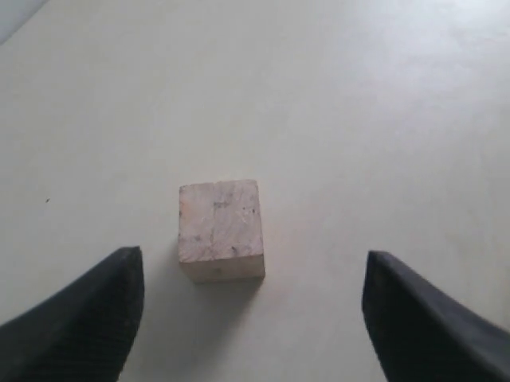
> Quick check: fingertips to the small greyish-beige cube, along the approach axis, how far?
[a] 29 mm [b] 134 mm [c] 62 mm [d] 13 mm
c
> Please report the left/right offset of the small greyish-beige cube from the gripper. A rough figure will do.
17 mm to the left
